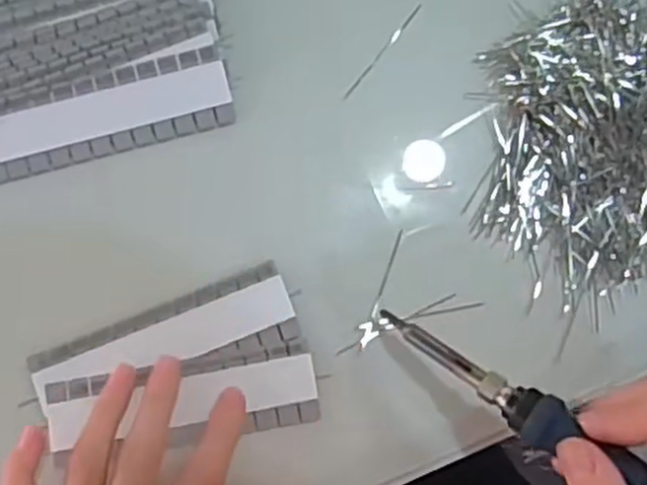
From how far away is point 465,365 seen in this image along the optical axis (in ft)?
1.083

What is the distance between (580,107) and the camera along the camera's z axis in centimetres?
37.8

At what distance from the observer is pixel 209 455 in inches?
13.40

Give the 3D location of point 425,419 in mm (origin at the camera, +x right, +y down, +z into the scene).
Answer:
(49, 85, 370)

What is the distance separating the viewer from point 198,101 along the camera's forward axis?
37.1 cm

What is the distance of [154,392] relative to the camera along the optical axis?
346 millimetres

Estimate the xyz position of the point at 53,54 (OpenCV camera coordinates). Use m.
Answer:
(-0.133, -0.093, 0.364)

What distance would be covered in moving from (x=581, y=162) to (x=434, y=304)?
10.3cm

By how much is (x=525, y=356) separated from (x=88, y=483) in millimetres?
208

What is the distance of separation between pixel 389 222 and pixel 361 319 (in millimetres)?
50

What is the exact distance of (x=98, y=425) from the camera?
0.337 metres

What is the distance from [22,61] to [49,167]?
0.053 metres

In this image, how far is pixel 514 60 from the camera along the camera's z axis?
15.03 inches

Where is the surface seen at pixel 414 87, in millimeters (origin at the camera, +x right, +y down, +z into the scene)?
(47, -80, 384)

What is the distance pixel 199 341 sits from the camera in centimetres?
35.9

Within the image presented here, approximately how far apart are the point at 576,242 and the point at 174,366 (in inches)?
8.07

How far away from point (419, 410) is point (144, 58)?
219 mm

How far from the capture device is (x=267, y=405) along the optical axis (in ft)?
1.180
